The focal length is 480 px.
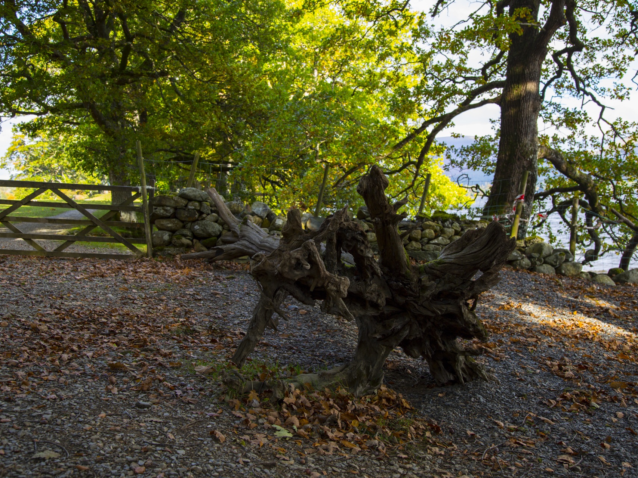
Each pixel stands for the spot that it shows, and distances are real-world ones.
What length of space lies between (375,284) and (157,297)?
425 centimetres

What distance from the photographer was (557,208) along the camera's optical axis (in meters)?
16.1

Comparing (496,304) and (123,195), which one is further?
(123,195)

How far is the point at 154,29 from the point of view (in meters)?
13.0

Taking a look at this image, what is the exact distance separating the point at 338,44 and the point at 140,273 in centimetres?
1001

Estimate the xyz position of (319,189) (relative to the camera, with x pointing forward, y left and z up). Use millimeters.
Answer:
(15016, 0, 1544)

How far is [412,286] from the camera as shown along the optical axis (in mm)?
4756

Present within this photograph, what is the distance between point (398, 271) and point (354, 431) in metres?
1.58

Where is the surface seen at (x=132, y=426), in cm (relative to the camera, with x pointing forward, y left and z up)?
(348, 135, -137)

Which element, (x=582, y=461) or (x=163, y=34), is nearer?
(x=582, y=461)

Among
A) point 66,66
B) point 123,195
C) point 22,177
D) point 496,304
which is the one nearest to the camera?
point 496,304

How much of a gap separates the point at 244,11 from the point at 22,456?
14247 millimetres

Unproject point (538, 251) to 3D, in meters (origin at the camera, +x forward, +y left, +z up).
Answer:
(12.77, -5.87, -0.35)

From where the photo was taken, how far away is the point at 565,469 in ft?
12.6

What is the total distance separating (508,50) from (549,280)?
21.4 feet

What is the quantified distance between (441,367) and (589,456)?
5.19 feet

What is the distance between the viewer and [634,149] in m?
15.3

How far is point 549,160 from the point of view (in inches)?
557

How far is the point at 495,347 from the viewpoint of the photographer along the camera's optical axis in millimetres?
6543

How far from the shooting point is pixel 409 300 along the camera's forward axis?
15.7 ft

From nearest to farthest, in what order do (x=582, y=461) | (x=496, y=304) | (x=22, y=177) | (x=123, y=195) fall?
1. (x=582, y=461)
2. (x=496, y=304)
3. (x=123, y=195)
4. (x=22, y=177)

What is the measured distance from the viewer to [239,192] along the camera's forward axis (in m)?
14.5

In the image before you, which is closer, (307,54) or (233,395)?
(233,395)
